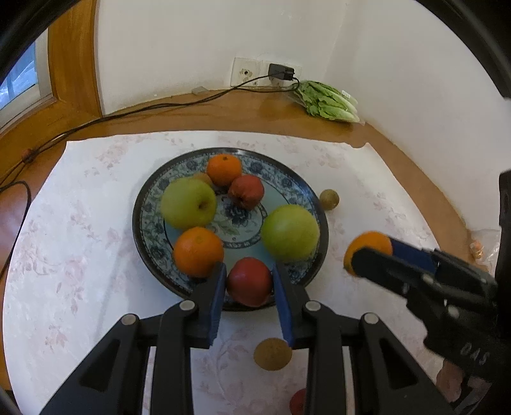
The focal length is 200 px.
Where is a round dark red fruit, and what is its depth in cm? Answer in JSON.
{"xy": [249, 280], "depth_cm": 10.7}
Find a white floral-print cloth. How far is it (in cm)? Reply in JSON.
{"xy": [95, 254], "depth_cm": 13.2}
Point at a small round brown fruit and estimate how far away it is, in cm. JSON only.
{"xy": [329, 198], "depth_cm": 20.2}
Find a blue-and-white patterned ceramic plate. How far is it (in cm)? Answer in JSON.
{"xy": [238, 226], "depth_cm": 17.4}
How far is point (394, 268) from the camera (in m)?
0.081
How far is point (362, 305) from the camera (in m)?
0.150
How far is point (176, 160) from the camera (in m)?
0.192
